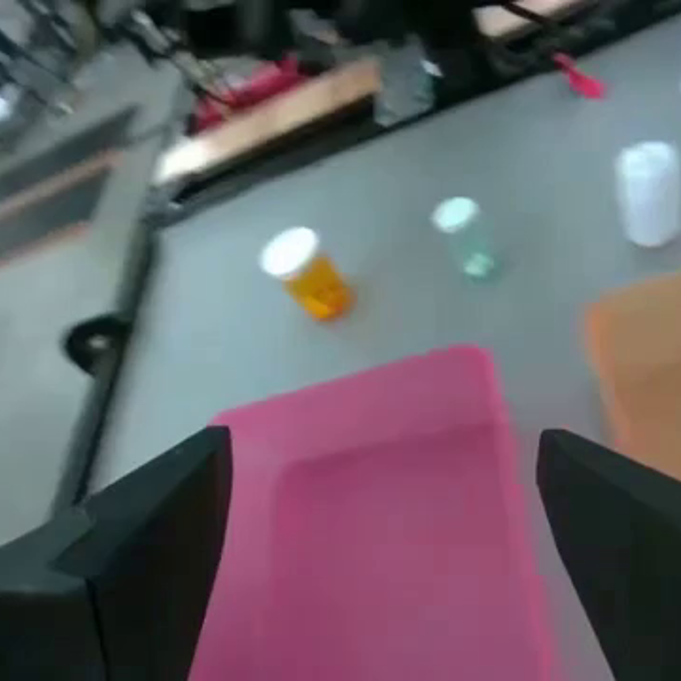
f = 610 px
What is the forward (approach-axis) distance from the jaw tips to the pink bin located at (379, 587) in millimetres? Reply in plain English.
That'd be 186 mm.
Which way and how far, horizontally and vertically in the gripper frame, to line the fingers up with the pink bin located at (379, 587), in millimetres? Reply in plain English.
Go 16 mm right and 194 mm down.
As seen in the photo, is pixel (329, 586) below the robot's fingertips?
Yes.
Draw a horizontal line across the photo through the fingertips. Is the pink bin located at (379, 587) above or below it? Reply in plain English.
The pink bin located at (379, 587) appears below the fingertips in the photo.
